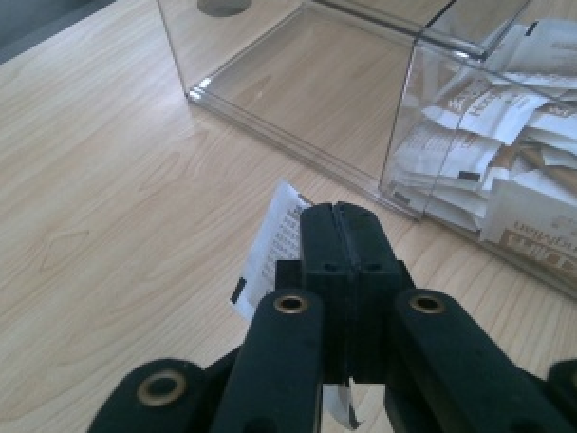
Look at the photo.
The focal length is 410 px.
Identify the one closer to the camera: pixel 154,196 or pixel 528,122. Pixel 528,122
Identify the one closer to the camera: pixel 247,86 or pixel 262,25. Pixel 262,25
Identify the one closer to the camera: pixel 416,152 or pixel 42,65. Pixel 416,152
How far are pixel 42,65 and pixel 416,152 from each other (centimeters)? Around 29.6 cm
